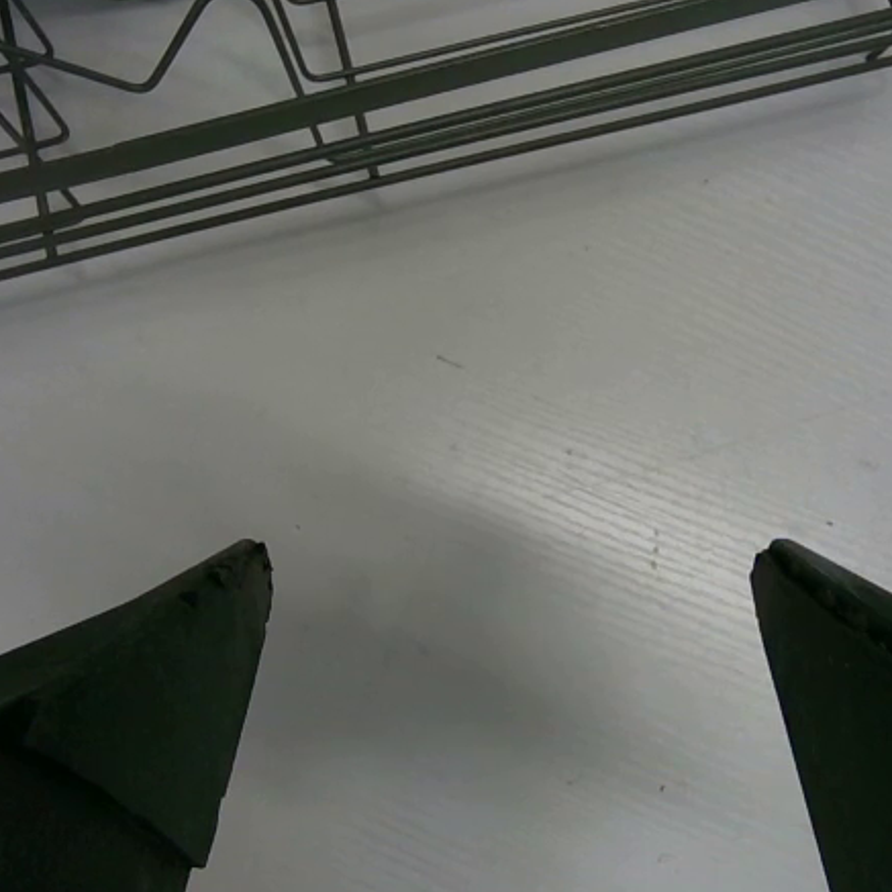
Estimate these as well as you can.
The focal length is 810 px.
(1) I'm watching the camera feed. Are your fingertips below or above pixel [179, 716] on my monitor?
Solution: above
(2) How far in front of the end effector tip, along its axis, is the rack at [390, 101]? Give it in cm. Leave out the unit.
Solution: 9.6
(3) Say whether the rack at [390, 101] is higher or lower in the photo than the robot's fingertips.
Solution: higher
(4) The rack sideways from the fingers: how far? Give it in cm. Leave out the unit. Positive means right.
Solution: -2.7
